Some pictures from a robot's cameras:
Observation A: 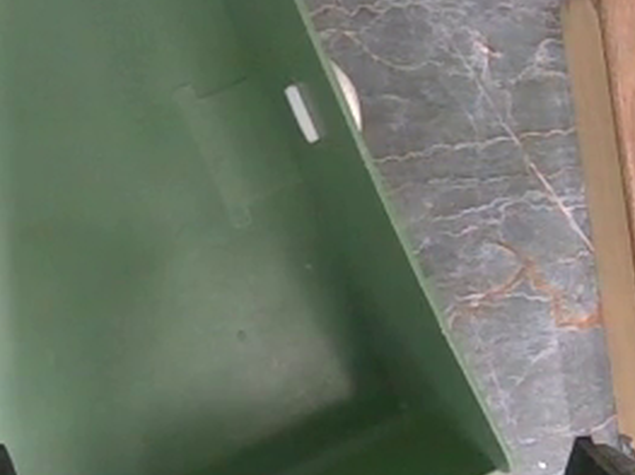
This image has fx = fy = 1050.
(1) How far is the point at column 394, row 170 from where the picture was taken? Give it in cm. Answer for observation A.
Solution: 29.2 centimetres from the camera.
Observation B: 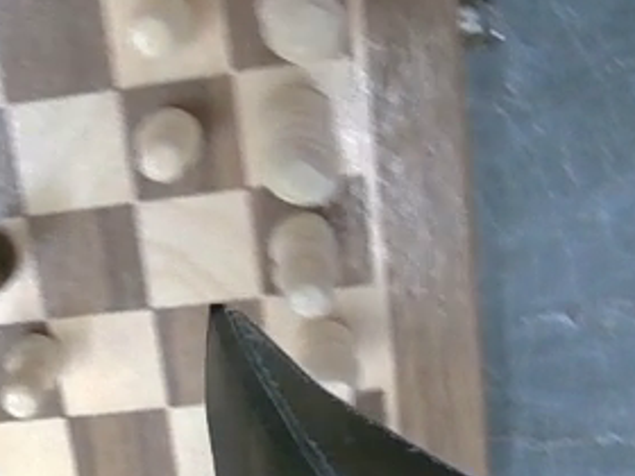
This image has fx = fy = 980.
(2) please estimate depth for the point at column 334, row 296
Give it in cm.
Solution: Depth: 26.8 centimetres.
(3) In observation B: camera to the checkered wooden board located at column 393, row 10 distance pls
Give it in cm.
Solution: Depth: 24.4 centimetres.
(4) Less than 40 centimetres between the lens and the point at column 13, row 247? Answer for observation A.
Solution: Yes.
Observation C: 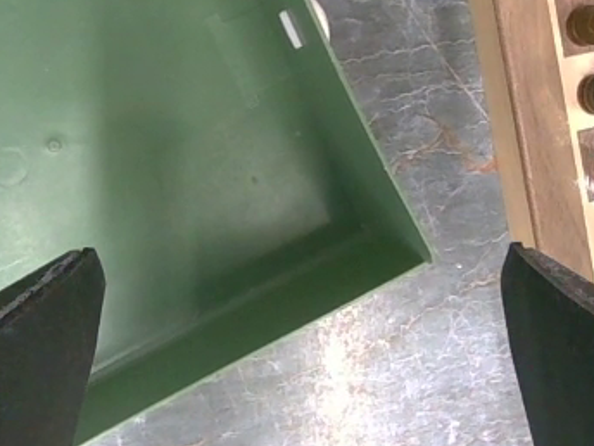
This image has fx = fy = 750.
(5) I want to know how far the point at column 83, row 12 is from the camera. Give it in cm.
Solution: Depth: 27.9 centimetres.
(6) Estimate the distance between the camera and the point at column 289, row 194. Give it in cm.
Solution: The camera is 30.5 centimetres from the point at column 289, row 194.
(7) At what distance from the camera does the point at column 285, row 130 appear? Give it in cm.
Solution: The camera is 30.1 centimetres from the point at column 285, row 130.
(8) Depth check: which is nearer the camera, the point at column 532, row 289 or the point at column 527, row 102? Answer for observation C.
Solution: The point at column 532, row 289 is closer.
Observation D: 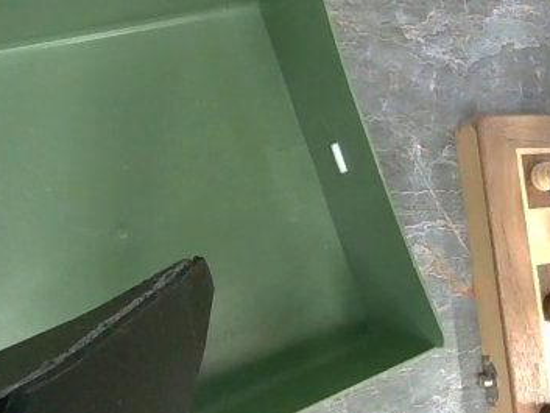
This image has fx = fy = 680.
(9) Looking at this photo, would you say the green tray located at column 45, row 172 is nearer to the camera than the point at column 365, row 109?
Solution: Yes.
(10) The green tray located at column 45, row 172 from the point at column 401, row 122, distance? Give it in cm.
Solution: 17.5 centimetres
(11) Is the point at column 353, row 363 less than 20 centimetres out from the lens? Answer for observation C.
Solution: No.
